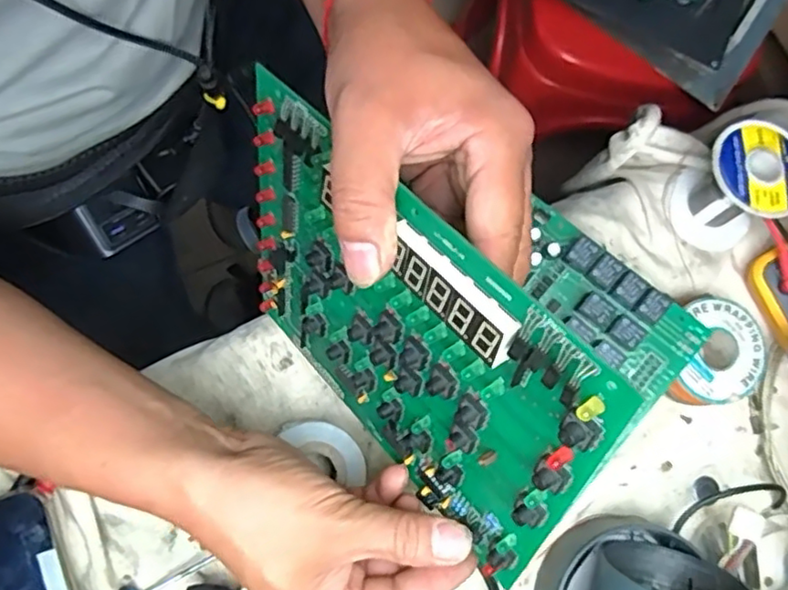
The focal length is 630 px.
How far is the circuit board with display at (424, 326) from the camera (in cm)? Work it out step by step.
Edges: (254, 75), (639, 416)
Real span ≈ 23.4 cm
Span in the image = √((639 − 254)² + (416 − 75)²) = 514 px
Depth = focal length × real span / span in the image = 630 × 23.4 / 514 = 28.7 cm
